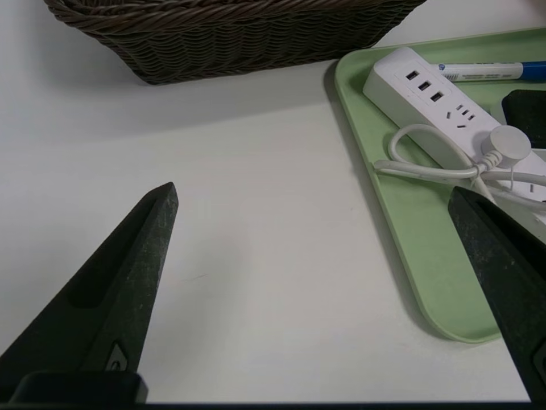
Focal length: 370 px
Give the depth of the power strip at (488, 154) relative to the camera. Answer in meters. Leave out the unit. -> 0.262
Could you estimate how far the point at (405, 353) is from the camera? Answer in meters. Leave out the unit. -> 0.247
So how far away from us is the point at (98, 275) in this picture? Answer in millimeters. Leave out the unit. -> 83
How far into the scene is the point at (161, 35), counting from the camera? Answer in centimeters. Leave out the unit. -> 24.9
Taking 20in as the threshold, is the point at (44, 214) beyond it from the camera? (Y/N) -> N
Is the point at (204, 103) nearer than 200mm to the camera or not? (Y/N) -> N
